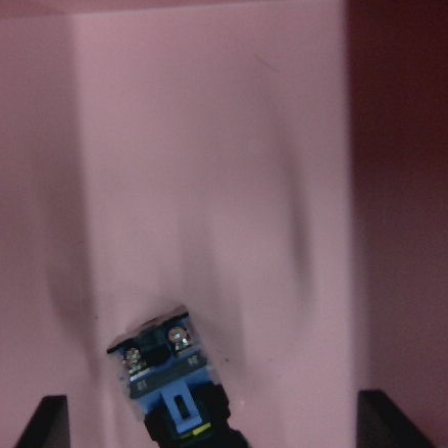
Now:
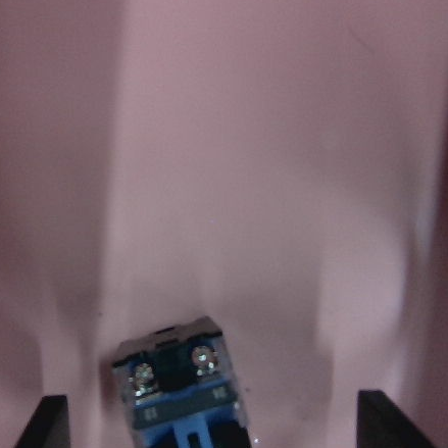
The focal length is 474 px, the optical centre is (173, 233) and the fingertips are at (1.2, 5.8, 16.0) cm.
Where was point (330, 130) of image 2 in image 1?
[254, 138]
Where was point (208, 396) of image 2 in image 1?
[184, 365]
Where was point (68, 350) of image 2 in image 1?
[75, 348]
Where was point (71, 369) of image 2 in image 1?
[80, 363]
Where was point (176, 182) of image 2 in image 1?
[138, 201]
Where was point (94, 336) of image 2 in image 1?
[94, 334]
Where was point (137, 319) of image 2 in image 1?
[126, 316]
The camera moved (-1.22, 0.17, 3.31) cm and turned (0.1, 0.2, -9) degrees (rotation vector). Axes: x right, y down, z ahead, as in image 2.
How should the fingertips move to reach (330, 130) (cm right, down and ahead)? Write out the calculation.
Match in image 1: (254, 138)
Lens distortion: small
Corrected for the turn = (254, 138) rotated by (-0.1, -0.2, 9) degrees = (266, 153)
Shift in x = 266 − 330 = -64 px
Pixels from centre = 266 − 173 = 93 px
Depth = (focal length × move right − pixels from centre × move ahead) ÷ shift = (474 × (-1.22) − 93 × 3.31) ÷ (-64) = (-578.28 − 307.83) ÷ (-64) = -886.11 ÷ (-64) = 13.8 cm
Right of the camera = (x − centre x) × depth ÷ focal length = (330 − 173) × 13.8 ÷ 474 = 4.6 cm
Down from the camera = (y − centre y) × depth ÷ focal length = (130 − 233) × 13.8 ÷ 474 = -3.0 cm
Offset = (right, down, depth) − fingertips = (4.6, -3.0, 13.8) − (1.2, 5.8, 16.0) = (3.4, -8.8, -2.2) cm
Between the fingers? no
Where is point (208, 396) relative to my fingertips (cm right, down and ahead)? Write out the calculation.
Match in image 1: (184, 365)
Lens distortion: small
Corrected for the turn = (184, 365) rotated by (-0.1, -0.2, 9) degrees = (161, 366)
Shift in x = 161 − 208 = -47 px
Pixels from centre = 161 − 173 = -12 px
Depth = (focal length × move right − pixels from centre × move ahead) ÷ shift = (474 × (-1.22) − (-12) × 3.31) ÷ (-47) = (-578.28 − (-39.72)) ÷ (-47) = -538.56 ÷ (-47) = 11.5 cm
Right of the camera = (x − centre x) × depth ÷ focal length = (208 − 173) × 11.5 ÷ 474 = 0.8 cm
Down from the camera = (y − centre y) × depth ÷ focal length = (396 − 233) × 11.5 ÷ 474 = 4.0 cm
Offset = (right, down, depth) − fingertips = (0.8, 4.0, 11.5) − (1.2, 5.8, 16.0) = (-0.4, -1.8, -4.5) cm
Between the fingers? no
